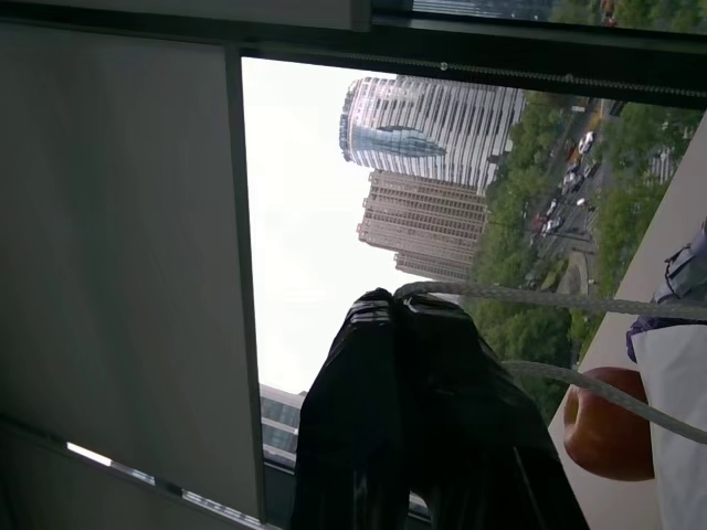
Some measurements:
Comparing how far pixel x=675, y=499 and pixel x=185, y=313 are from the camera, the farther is pixel x=185, y=313.
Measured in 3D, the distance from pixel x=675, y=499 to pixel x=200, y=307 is 73.7 cm.
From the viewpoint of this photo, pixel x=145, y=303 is 85.2 cm away.
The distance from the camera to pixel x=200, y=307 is 82.4 cm.
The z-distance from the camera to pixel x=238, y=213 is 71.7 cm.
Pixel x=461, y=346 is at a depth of 7.2 cm.
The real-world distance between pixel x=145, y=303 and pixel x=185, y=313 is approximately 8.6 cm.
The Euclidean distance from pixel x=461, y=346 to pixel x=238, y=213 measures 68.3 cm.
